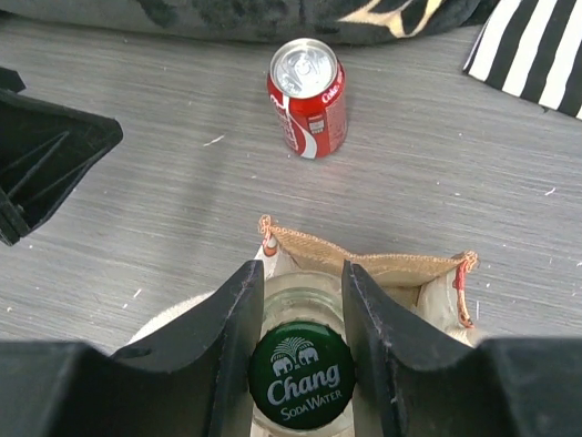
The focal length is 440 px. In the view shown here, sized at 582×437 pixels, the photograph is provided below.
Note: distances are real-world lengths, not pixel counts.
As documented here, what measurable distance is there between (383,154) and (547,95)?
0.569 feet

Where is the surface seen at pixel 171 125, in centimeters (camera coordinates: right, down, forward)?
(-13.0, -10.1, 47.9)

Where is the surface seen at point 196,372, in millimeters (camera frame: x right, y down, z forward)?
(-15, 24, 69)

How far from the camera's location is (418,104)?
1.469ft

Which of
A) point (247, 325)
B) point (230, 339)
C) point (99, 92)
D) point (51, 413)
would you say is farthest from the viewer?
point (99, 92)

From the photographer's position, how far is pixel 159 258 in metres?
0.441

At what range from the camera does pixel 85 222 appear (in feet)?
1.517

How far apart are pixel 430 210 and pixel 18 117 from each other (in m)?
0.342

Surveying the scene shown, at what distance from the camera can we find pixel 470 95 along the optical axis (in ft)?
1.452

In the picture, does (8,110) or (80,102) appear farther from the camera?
(80,102)

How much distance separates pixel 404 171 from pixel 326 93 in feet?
0.439

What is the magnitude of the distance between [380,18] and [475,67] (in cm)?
11.5

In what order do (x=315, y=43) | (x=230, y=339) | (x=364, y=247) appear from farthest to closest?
(x=364, y=247)
(x=315, y=43)
(x=230, y=339)

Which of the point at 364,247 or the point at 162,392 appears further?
the point at 364,247

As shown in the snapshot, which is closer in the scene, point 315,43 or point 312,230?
point 315,43

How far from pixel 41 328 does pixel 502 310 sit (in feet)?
1.455

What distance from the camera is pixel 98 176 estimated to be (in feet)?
1.556

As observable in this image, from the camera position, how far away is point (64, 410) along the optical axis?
40mm

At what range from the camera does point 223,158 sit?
1.512 feet

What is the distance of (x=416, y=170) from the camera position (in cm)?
43.0

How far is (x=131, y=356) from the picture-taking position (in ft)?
0.237

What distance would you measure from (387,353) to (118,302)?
412 millimetres

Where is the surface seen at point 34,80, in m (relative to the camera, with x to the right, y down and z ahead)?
(-0.299, -0.161, 0.518)
